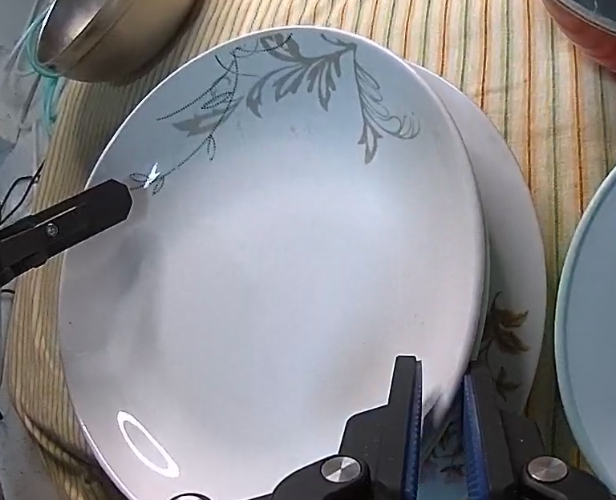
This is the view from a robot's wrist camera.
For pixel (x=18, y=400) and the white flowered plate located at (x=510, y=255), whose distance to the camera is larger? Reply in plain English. Of pixel (x=18, y=400) and the white flowered plate located at (x=510, y=255), the one sitting further away is pixel (x=18, y=400).
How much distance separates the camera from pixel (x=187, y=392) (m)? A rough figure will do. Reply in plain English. Relative to the camera, pixel (x=187, y=392) sits at a depth of 0.20 m.
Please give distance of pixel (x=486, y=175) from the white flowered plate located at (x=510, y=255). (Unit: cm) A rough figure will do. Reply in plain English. The actual distance between pixel (x=486, y=175) and the white flowered plate located at (x=510, y=255) is close to 3 cm.
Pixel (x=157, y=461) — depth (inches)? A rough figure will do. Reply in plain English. The camera sees pixel (x=157, y=461) at a depth of 7 in.
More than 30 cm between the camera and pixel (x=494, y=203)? No.
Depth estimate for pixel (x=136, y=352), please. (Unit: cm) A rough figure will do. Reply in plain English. From the lens, pixel (x=136, y=352) is about 21 cm away.
